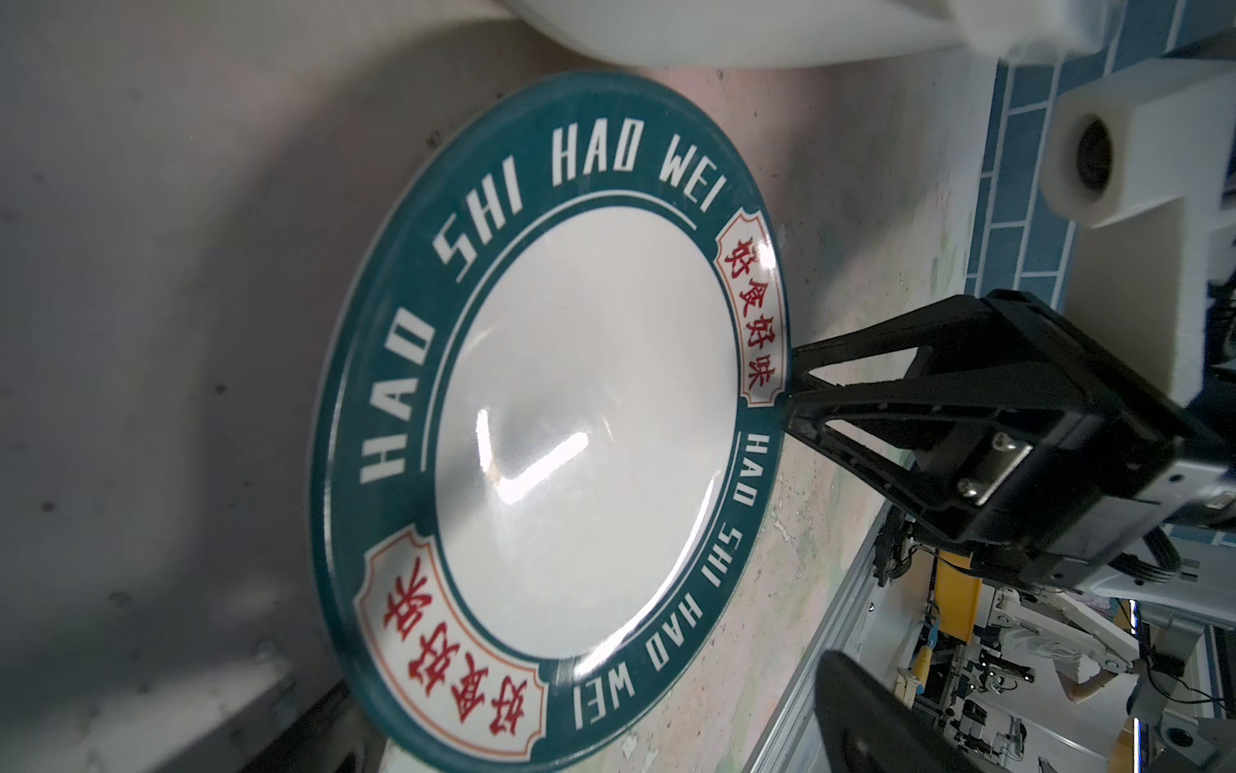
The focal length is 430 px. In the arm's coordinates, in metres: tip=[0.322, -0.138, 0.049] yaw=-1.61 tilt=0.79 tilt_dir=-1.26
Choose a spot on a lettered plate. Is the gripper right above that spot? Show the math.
Lettered plate: pixel (547, 444)
Where the gripper would land: (511, 602)
Offset right in the image ≈ 0.013 m
Offset up in the image ≈ 0.039 m
Image right, in the arm's axes = (cos(yaw), sin(yaw)) = (cos(-1.61), sin(-1.61)) = (-0.039, -0.999)
Image up, in the arm's axes = (-sin(yaw), cos(yaw)) = (0.999, -0.039)
Move = offset right × image right + offset up × image up = 0.013 × (-0.039, -0.999) + 0.039 × (0.999, -0.039) = (0.038, -0.015) m
New position = tip + move = (0.322, -0.138) + (0.038, -0.015) = (0.360, -0.153) m
Distance to move = √(0.038² + (-0.015)²) = 0.041 m
Lined up (within 0.02 m)? 0.041 ≥ 0.02, so no
